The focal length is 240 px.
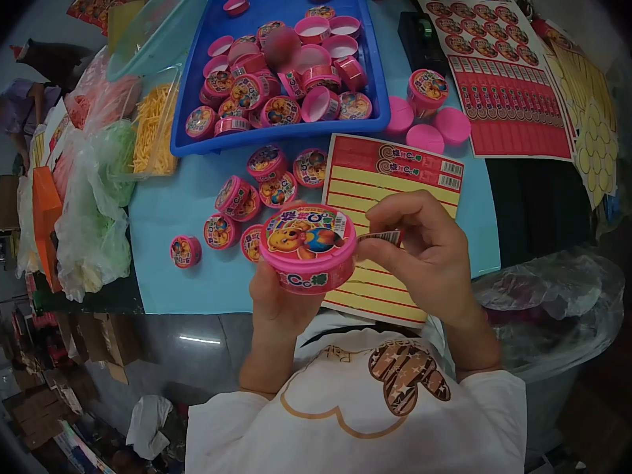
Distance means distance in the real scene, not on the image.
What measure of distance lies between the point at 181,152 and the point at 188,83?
155mm

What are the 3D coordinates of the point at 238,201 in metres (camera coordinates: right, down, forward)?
(-0.121, -0.056, 0.363)

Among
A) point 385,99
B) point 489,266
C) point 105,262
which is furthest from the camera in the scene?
point 105,262

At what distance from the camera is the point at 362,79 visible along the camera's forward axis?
1.067 ft

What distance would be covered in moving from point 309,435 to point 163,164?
51.4 cm

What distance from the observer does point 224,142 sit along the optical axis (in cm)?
35.9

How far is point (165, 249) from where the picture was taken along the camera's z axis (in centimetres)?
44.9

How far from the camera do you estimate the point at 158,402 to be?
116.7 cm

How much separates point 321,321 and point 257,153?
0.308 meters

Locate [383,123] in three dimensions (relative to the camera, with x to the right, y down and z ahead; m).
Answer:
(0.091, -0.156, 0.296)

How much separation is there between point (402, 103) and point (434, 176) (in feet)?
0.450

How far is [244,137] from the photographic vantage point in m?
0.353

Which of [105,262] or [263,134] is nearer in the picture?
[263,134]

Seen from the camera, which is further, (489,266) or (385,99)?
(489,266)

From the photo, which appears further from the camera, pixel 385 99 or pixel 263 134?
pixel 263 134

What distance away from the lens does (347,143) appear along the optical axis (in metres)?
0.331

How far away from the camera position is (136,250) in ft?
1.537

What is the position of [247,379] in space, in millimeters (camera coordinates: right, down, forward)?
(-104, 213, 306)

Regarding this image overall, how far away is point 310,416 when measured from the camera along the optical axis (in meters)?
0.184

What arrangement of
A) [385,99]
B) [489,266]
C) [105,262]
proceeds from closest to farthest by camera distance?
[385,99] < [489,266] < [105,262]

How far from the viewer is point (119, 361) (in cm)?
118.5

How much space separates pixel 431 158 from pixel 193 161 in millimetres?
440

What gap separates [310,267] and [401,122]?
12.99 inches
